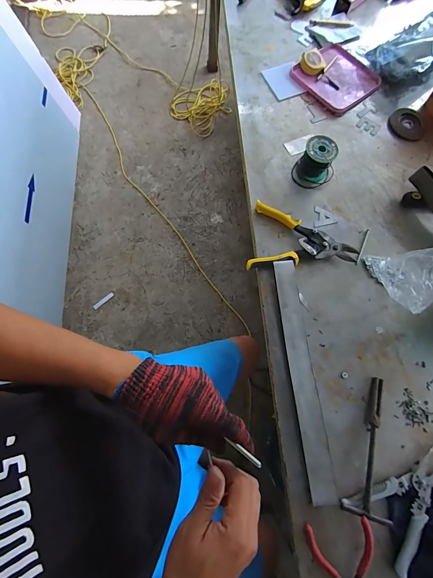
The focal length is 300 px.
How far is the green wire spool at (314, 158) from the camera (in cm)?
66.0
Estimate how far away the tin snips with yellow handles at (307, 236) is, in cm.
62.9
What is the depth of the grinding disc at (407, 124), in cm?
74.7
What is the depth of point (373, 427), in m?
0.495
